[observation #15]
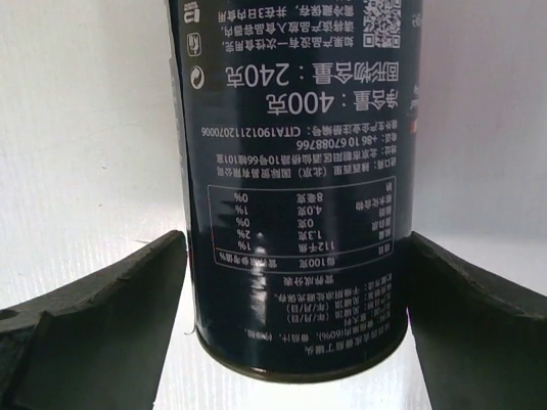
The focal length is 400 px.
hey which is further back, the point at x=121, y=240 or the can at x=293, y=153 The point at x=121, y=240
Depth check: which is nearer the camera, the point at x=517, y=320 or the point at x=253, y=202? The point at x=517, y=320
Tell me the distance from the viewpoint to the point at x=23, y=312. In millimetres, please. 81 millimetres
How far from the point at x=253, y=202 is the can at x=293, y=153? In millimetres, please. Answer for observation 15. 16 millimetres
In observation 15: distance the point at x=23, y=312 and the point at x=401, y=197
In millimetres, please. 90 millimetres
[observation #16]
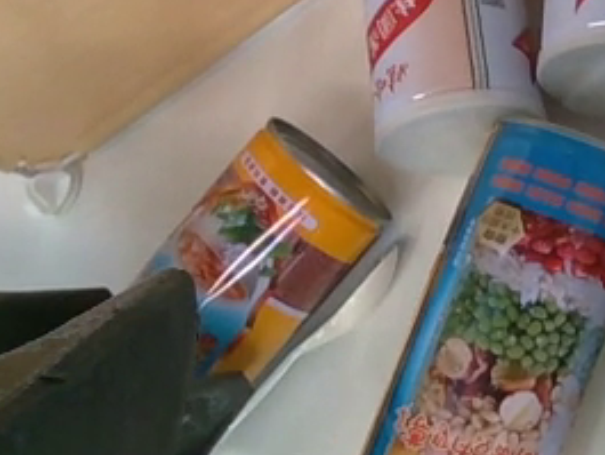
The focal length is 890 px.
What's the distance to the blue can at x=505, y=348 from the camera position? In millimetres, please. 275 millimetres
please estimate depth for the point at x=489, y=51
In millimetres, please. 310 millimetres
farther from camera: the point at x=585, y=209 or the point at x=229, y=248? The point at x=229, y=248
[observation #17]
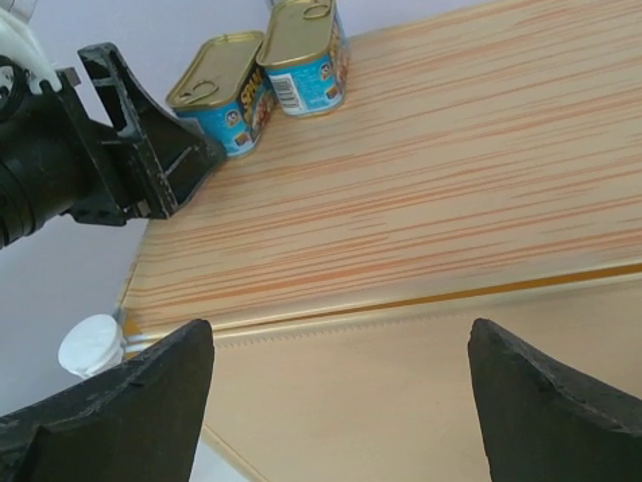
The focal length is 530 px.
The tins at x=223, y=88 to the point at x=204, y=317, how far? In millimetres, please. 173 millimetres
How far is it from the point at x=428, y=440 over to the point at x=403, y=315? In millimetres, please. 151 millimetres
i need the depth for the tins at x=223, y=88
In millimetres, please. 378 millimetres
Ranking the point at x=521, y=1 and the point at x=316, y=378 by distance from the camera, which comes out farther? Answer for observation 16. The point at x=316, y=378
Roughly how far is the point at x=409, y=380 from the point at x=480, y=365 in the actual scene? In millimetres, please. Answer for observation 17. 177 millimetres
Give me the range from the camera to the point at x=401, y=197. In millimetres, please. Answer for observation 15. 107 millimetres
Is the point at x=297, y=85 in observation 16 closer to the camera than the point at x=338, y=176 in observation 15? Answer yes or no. No
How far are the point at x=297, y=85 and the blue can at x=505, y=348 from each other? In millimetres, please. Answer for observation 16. 197 millimetres
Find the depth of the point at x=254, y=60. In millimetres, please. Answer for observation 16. 448 millimetres
